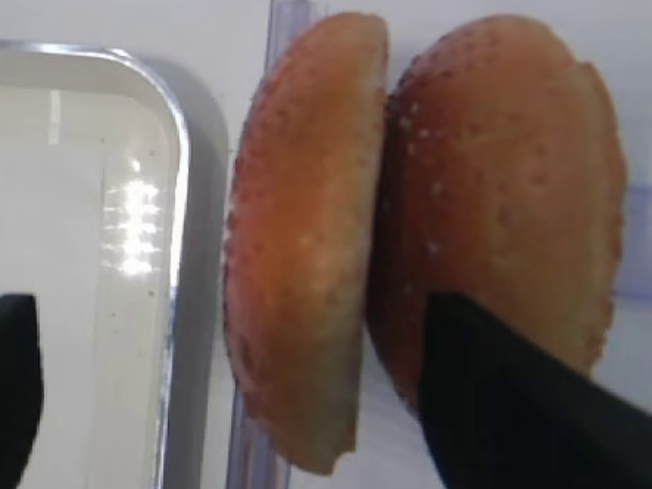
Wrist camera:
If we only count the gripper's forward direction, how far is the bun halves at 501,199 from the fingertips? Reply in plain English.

That'd be 0.008 metres.

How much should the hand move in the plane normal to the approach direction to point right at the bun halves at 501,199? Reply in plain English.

The gripper should go 0.046 metres to the right and 0.022 metres up.

